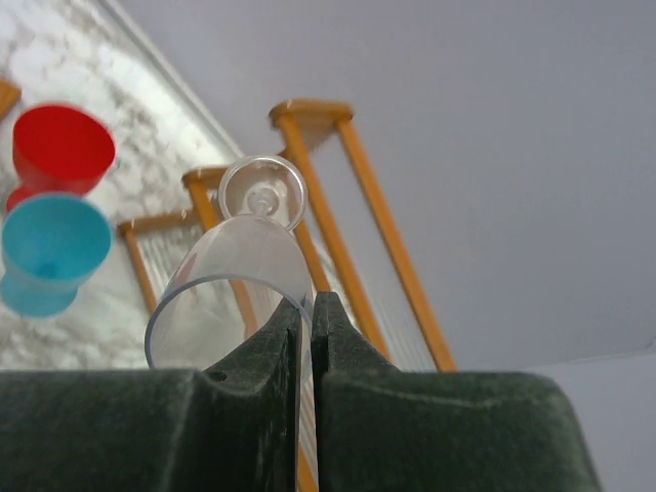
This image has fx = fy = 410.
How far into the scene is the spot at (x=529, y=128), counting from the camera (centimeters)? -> about 48.9 cm
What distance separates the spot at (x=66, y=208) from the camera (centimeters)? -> about 37.2 cm
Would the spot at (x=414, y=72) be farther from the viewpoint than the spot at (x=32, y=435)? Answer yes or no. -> yes
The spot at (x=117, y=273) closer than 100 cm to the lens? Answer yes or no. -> yes
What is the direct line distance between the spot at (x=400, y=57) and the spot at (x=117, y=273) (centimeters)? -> about 46.1 cm
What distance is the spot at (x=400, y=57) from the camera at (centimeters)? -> about 51.2 cm
